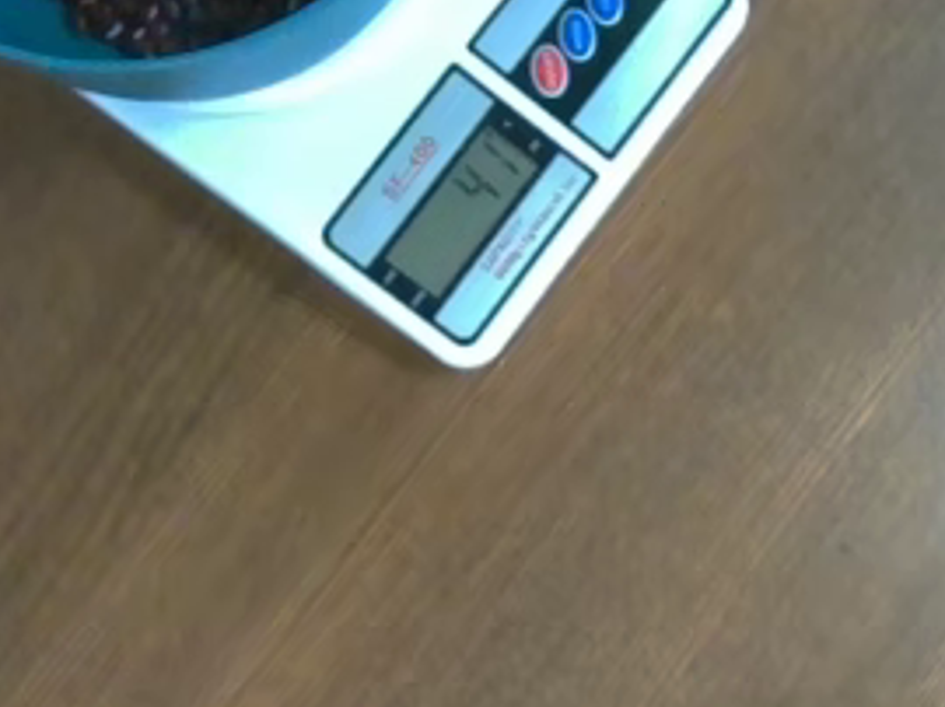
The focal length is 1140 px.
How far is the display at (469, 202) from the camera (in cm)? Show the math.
Actual size ≈ 5.1 cm
Endpoints: (412, 278), (513, 144)
Size in the image = √((513 - 412)² + (278 - 144)²) = 168 px
Depth = focal length · actual size / size in the image = 1140 · 5.1 / 168 = 34.6 cm
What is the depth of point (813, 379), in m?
0.364
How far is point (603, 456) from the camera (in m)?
0.359
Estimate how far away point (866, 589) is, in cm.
35.9
